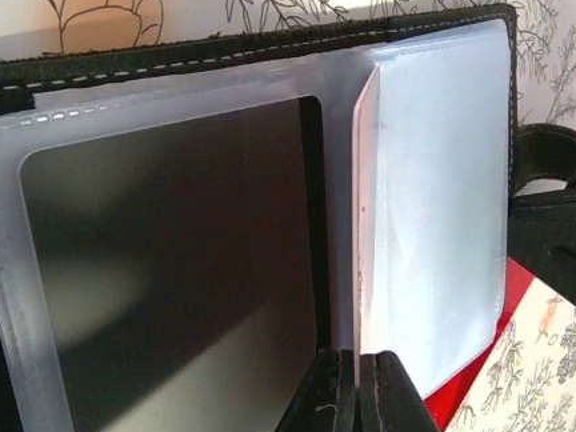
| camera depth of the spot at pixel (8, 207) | 3.1 in. |
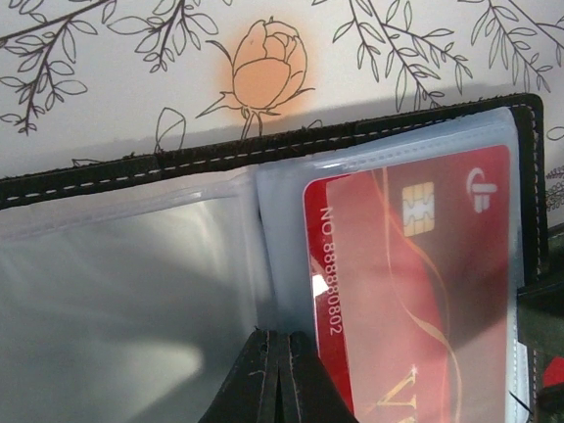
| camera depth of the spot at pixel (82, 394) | 3.2 in. |
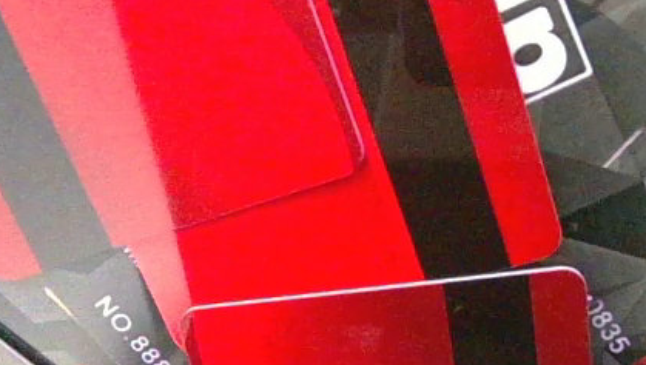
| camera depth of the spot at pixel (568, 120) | 3.1 in. |
